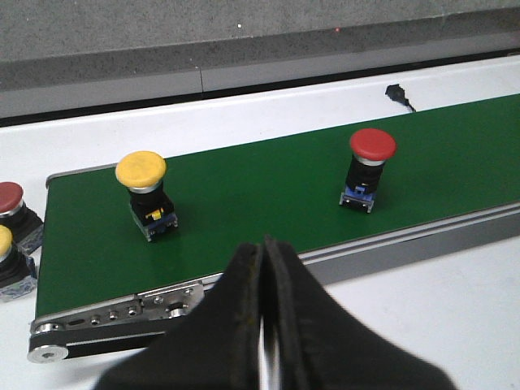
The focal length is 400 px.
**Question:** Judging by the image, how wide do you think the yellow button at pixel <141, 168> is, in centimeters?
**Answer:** Something like 3.7 cm.

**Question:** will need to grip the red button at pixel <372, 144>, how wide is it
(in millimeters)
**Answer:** The red button at pixel <372, 144>: about 37 mm.

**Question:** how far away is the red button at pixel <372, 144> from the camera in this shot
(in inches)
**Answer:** Maybe 13.4 in.

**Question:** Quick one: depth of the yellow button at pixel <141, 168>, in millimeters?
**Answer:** Roughly 312 mm.

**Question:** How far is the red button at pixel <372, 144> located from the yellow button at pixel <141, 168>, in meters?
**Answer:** Approximately 0.190 m.

